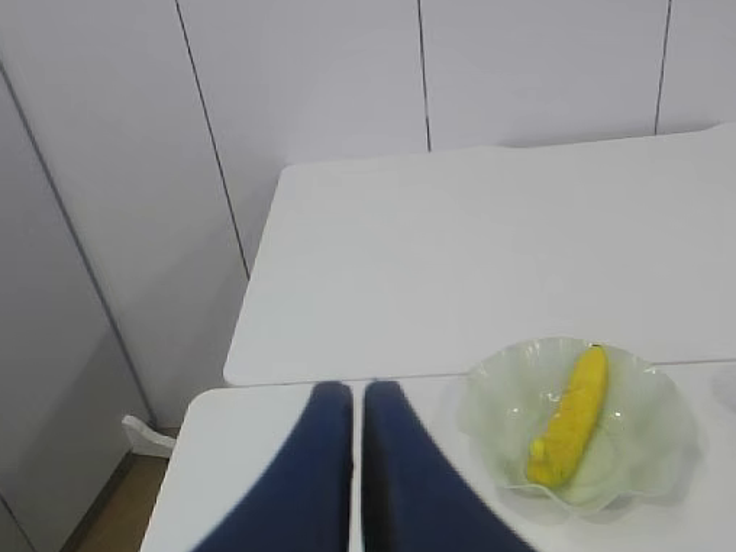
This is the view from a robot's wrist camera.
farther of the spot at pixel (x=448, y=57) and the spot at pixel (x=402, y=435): the spot at pixel (x=448, y=57)
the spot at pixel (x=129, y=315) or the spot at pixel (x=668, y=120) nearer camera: the spot at pixel (x=668, y=120)
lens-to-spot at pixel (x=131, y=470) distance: 5.6 ft
